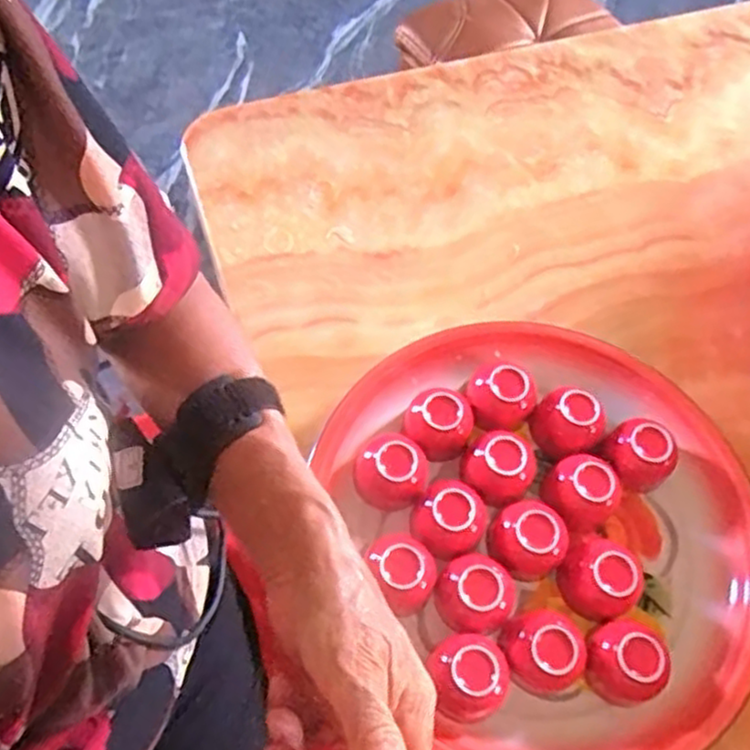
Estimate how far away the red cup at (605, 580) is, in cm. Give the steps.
Opposite edges: (566, 557), (636, 604)
Physical size ≈ 6.0 cm
Size in the image = sqrt((636 - 566)^2 + (604 - 557)^2) = 84 px
Focal length ≈ 730 px
Depth = focal length * physical size / size in the image = 730 * 6.0 / 84 = 52.1 cm
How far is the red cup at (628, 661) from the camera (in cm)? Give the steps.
Opposite edges: (628, 618), (628, 705)
Physical size ≈ 6.0 cm
Size in the image = 705 - 618 = 87 px
Depth = focal length * physical size / size in the image = 730 * 6.0 / 87 = 50.3 cm
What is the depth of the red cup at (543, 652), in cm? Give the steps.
Opposite edges: (502, 647), (586, 647)
Physical size ≈ 5.7 cm
Size in the image = 586 - 502 = 84 px
Depth = focal length * physical size / size in the image = 730 * 5.7 / 84 = 49.5 cm
